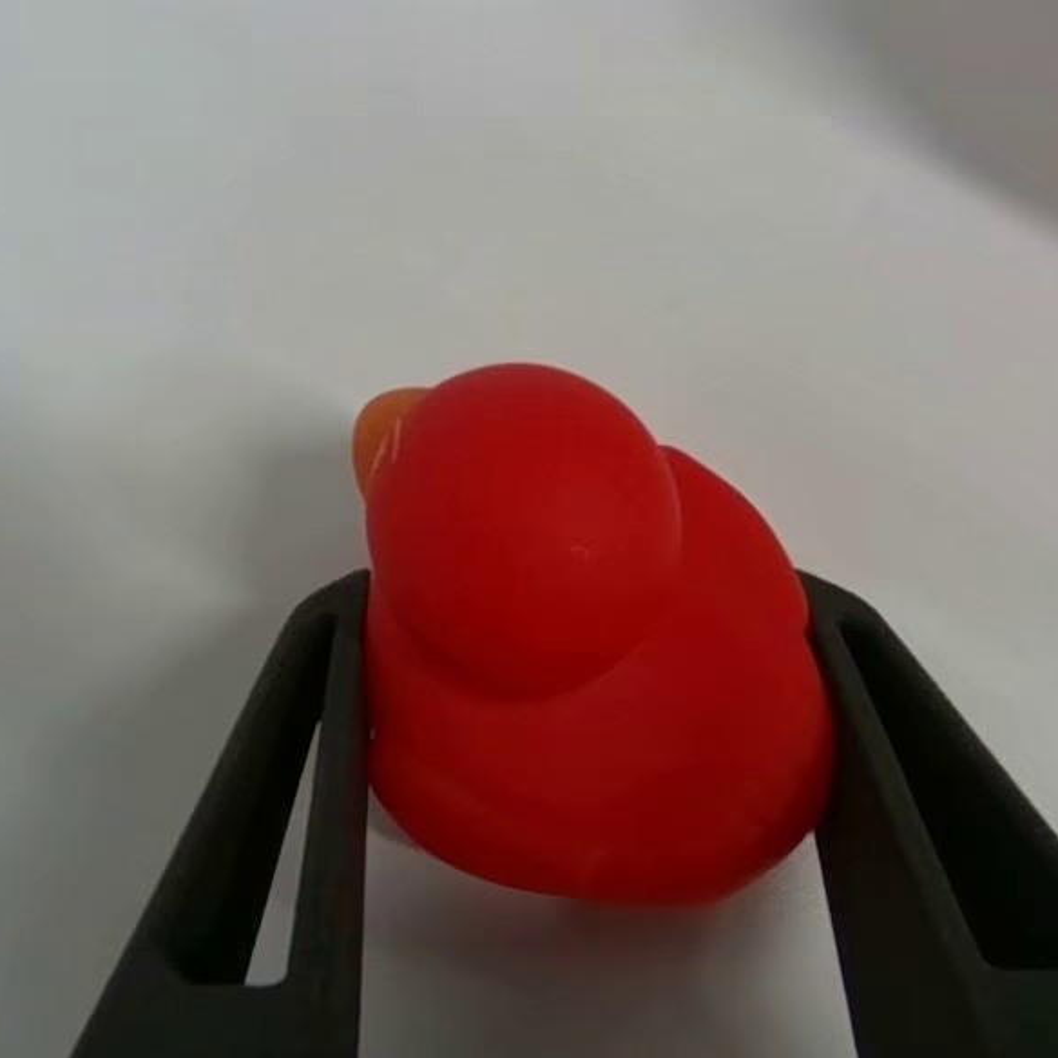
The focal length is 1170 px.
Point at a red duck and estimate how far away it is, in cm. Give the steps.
Position in the image: (600, 712)
Edges: (368, 646), (806, 622)
Size in pixels = √((806 - 368)² + (646 - 622)²) = 439 px
Actual size ≈ 3.9 cm
Distance from the camera = focal length · actual size / size in pixels = 1170 · 3.9 / 439 = 10.4 cm
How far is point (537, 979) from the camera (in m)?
0.12
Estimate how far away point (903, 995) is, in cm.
8.4
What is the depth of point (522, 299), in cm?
14.3
